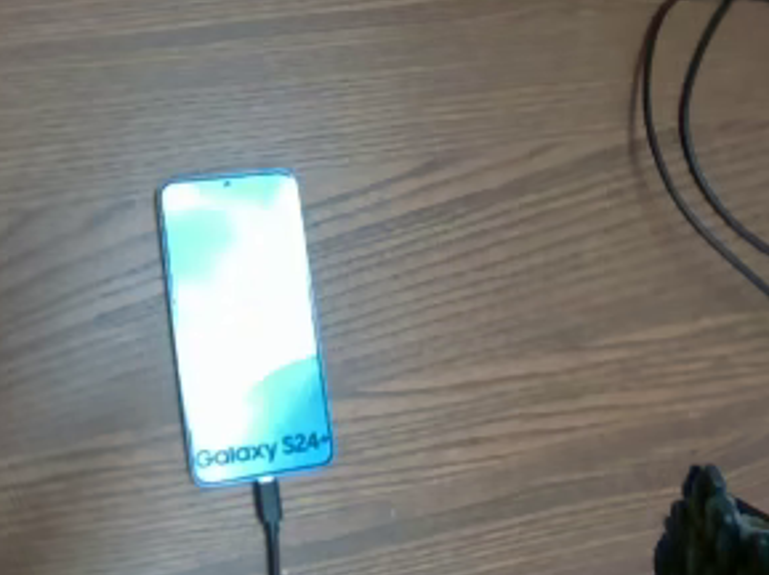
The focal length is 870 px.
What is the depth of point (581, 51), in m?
0.536
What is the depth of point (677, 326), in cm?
51.7
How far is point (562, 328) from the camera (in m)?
0.501
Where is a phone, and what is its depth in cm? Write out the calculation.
Location: (238, 259)
Endpoints: (223, 175), (264, 476)
Span in pixels = √((264 − 223)² + (476 − 175)²) = 304 px
Actual span ≈ 15.8 cm
Depth = focal length × actual span / span in pixels = 870 × 15.8 / 304 = 45.2 cm
